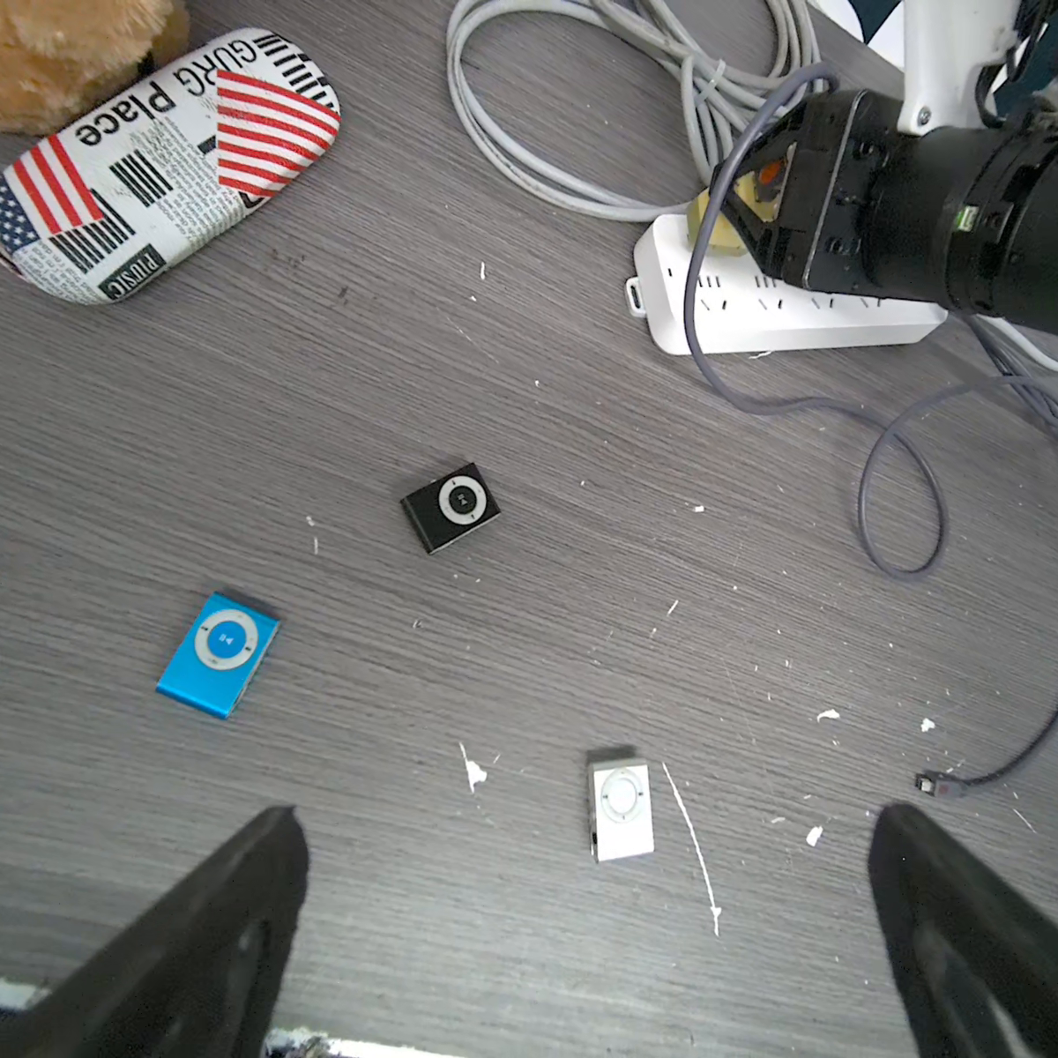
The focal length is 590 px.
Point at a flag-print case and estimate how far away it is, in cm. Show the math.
Pixel: (161, 165)
Endpoints: (10, 270), (313, 62)
Apparent span = sqrt((313 - 10)^2 + (270 - 62)^2) = 368 px
True span: about 16.1 cm
Distance from the camera = focal length * true span / apparent span = 590 * 16.1 / 368 = 25.8 cm
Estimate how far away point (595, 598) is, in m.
0.310
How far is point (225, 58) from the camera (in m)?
0.269
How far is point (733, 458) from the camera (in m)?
0.361
